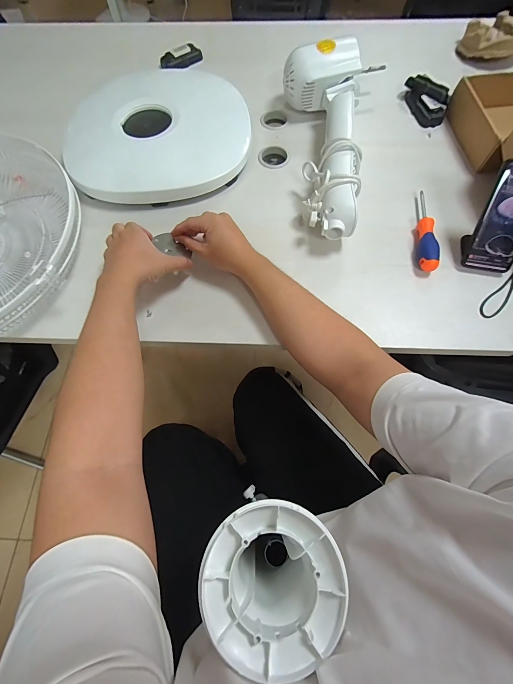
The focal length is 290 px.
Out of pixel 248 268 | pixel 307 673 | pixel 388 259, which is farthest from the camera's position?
pixel 388 259

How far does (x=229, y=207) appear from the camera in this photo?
0.591 m

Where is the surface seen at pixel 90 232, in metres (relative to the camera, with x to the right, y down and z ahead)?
(-0.320, -0.211, 0.569)

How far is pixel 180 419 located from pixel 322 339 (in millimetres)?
943

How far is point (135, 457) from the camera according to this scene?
310 millimetres

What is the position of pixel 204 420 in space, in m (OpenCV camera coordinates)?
(-0.212, 0.321, 1.209)

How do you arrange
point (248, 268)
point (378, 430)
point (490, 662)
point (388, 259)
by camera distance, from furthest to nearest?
point (388, 259), point (248, 268), point (378, 430), point (490, 662)

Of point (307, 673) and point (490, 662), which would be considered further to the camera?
point (307, 673)

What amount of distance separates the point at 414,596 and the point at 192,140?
0.779 m

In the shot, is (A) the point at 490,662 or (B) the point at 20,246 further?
(B) the point at 20,246

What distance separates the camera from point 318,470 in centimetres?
58.6

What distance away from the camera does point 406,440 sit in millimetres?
302

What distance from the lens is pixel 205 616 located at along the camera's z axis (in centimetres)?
20.8

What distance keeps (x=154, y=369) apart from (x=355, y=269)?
94.1cm

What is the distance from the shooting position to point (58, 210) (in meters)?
0.575

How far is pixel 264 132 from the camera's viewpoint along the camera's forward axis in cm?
67.4

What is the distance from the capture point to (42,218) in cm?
56.9

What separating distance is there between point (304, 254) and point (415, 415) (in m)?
0.348

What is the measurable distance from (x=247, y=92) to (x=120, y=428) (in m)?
0.818

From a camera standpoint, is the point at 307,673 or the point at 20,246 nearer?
the point at 307,673

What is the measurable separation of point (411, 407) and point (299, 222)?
40.6 cm

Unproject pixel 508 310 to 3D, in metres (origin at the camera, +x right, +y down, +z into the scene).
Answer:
(0.418, -0.052, 0.489)

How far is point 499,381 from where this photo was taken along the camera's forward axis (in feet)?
2.112
